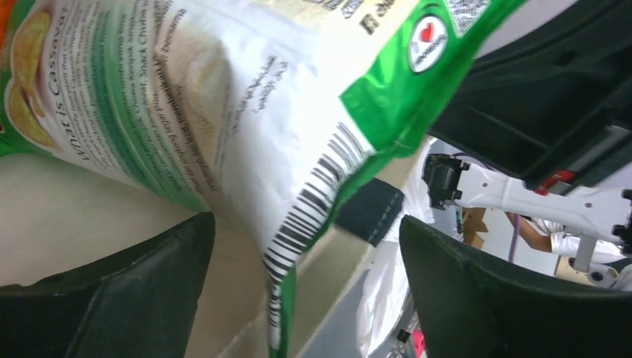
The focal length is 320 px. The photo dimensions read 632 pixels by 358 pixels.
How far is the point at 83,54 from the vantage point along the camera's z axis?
11.5 cm

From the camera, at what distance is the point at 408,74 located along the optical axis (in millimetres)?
97

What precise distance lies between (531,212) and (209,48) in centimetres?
49.0

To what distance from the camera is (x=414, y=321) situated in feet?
2.786

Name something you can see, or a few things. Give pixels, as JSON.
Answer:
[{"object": "packet", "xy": [224, 97]}]

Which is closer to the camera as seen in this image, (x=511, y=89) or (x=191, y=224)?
(x=191, y=224)

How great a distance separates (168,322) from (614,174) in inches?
7.88

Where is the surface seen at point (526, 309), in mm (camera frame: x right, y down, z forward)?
(42, 25, 62)

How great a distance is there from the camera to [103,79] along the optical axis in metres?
0.114

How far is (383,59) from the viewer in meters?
0.091

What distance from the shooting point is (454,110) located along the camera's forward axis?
0.178 meters

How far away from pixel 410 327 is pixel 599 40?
2.781ft

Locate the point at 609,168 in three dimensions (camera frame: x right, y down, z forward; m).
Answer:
(0.140, -0.006, 0.149)

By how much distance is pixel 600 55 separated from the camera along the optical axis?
132 millimetres

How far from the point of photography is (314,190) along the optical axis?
0.097 metres

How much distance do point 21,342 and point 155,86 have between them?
7.9 centimetres

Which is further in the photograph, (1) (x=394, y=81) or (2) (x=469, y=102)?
(2) (x=469, y=102)

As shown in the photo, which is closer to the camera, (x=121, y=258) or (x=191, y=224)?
(x=121, y=258)
